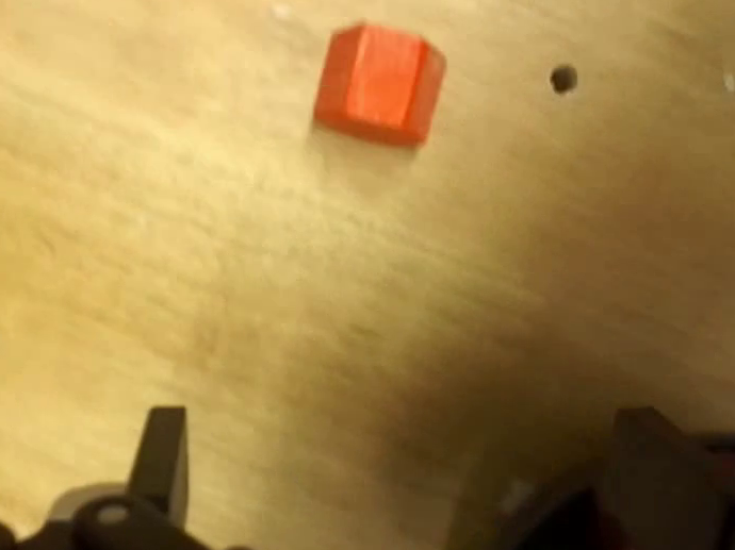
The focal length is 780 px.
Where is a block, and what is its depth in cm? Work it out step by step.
Pixel: (379, 88)
Edge pixels: (322, 70), (437, 99)
Apparent size = √((437 − 322)² + (99 − 70)²) = 119 px
Actual size ≈ 3.9 cm
Depth = focal length × actual size ÷ apparent size = 780 × 3.9 ÷ 119 = 25.6 cm
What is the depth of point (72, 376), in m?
0.30
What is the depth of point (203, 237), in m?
0.29
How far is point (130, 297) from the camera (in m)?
0.29
